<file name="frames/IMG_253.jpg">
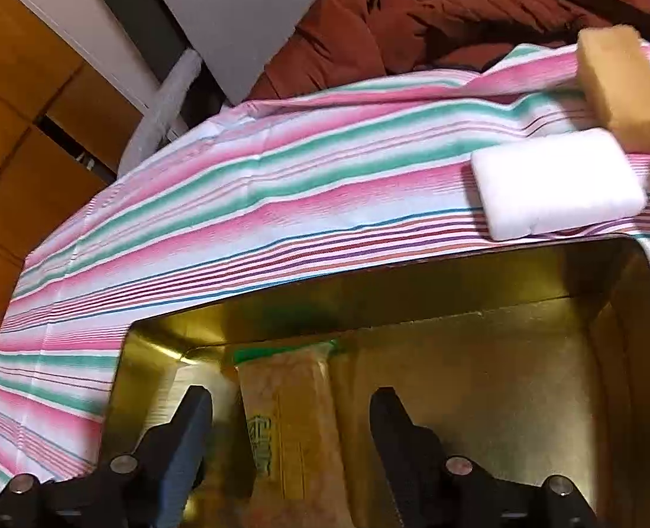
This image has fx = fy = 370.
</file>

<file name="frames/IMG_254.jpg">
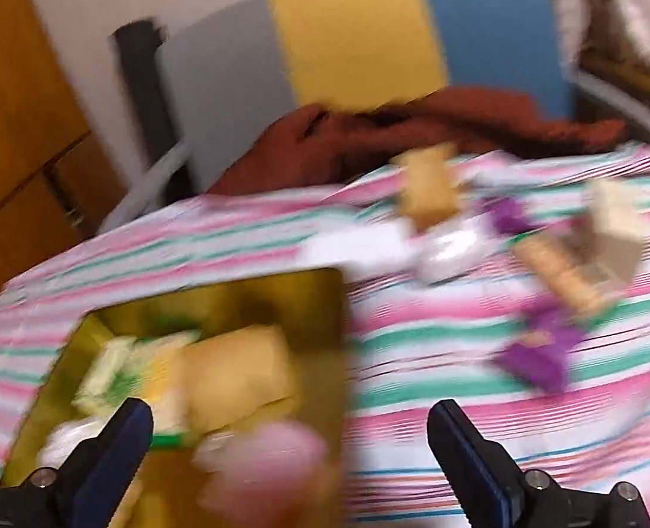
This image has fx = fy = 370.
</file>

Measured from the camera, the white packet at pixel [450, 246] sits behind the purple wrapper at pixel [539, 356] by 72 millimeters.
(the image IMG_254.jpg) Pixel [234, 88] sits 874 millimeters from the camera.
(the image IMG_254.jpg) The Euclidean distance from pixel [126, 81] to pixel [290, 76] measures 582 millimeters.
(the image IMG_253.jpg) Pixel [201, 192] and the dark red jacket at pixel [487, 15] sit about 352 millimeters from each other.
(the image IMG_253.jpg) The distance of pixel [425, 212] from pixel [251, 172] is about 161 millimeters.
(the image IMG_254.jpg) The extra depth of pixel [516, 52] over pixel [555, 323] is 519 millimeters.
